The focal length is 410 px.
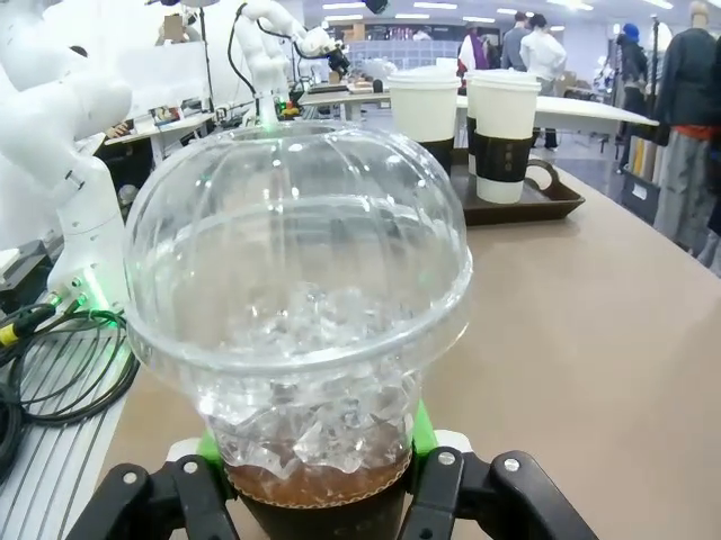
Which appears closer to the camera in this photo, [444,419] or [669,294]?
[444,419]

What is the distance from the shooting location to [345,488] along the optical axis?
0.315 ft

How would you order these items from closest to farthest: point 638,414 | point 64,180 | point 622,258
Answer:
point 638,414
point 622,258
point 64,180

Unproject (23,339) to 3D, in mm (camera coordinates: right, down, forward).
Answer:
(-522, 91, 470)

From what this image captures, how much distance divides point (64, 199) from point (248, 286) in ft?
1.974

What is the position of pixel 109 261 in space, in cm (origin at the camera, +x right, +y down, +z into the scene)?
(-40.8, -3.1, 57.6)

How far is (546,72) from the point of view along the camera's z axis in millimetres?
4002

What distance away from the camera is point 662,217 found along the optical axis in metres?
2.243

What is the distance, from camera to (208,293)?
85 millimetres

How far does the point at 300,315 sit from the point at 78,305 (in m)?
0.656

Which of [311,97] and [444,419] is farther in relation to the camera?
[311,97]

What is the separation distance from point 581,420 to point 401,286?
0.203m

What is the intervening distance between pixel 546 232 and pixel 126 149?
105.69 inches

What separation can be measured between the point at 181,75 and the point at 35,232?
6.144 feet

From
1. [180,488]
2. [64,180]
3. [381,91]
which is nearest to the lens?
[180,488]

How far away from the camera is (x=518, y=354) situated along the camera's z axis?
279 mm

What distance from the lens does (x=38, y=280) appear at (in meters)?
0.668

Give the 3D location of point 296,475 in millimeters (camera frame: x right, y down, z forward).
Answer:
(-16, 49, 94)

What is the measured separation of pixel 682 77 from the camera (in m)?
1.704

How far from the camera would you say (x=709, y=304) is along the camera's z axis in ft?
0.992

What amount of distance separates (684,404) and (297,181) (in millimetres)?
290

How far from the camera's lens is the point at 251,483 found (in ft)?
0.315

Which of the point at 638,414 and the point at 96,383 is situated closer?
the point at 638,414
